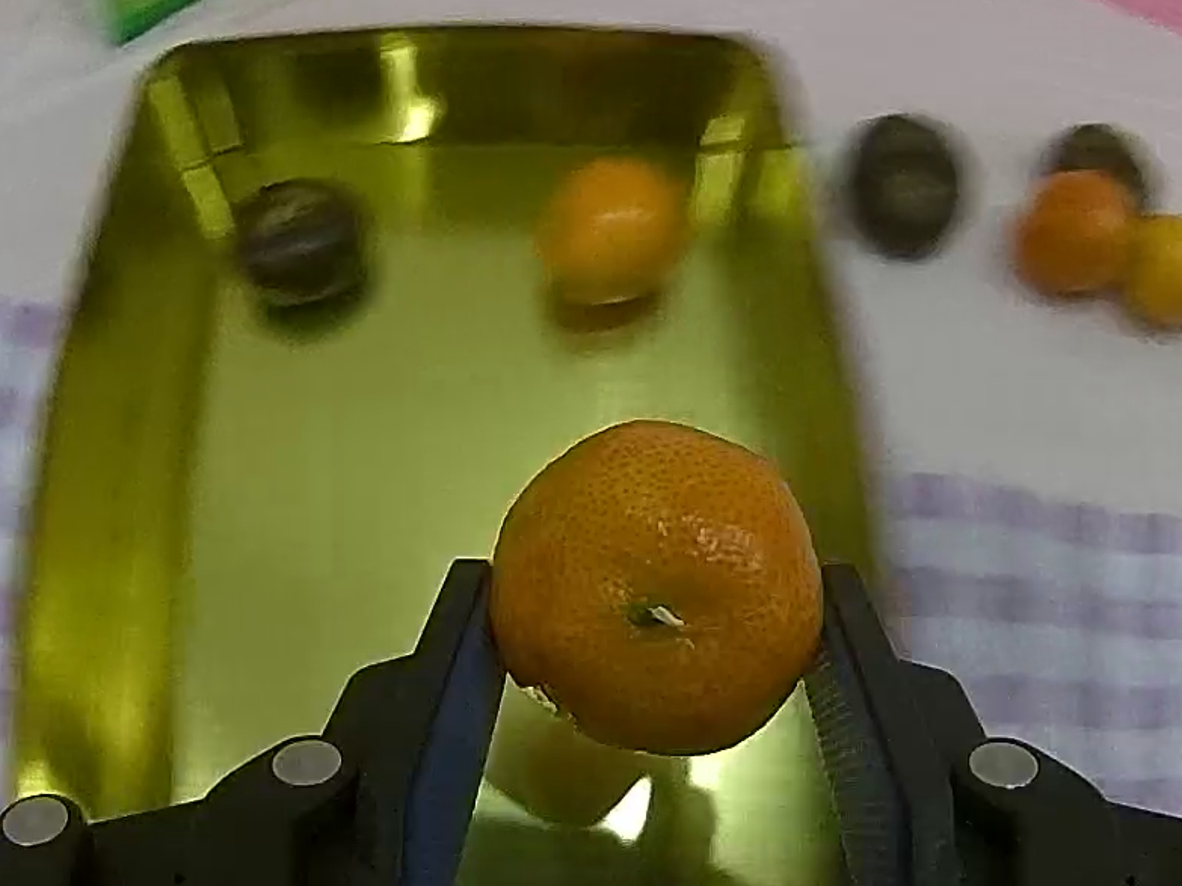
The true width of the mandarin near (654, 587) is 3.8 cm.
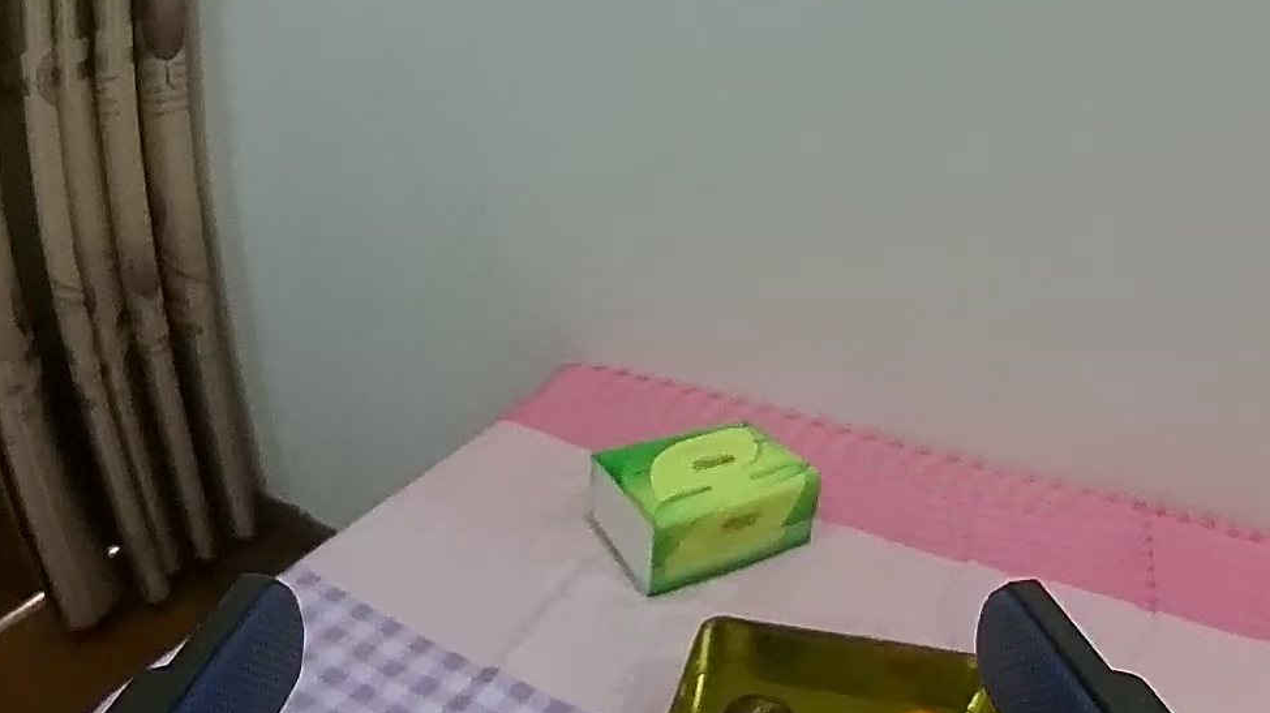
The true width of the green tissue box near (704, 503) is 10.3 cm.
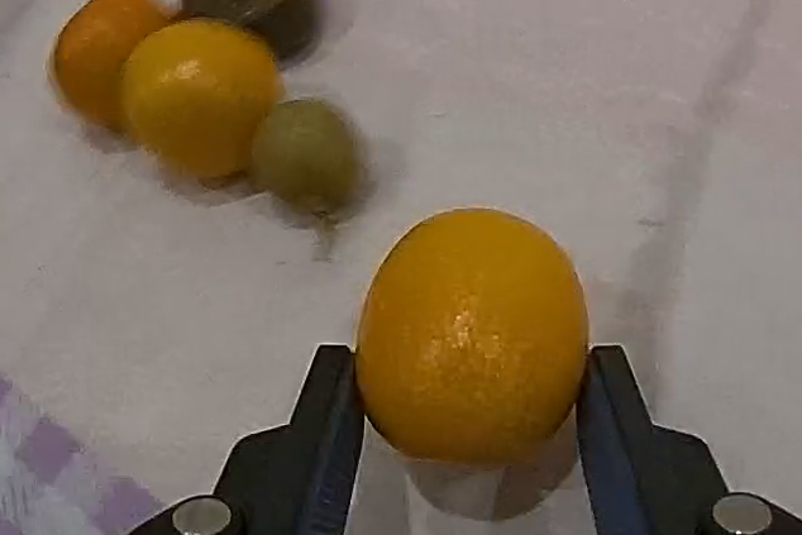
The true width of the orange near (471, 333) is 3.3 cm.
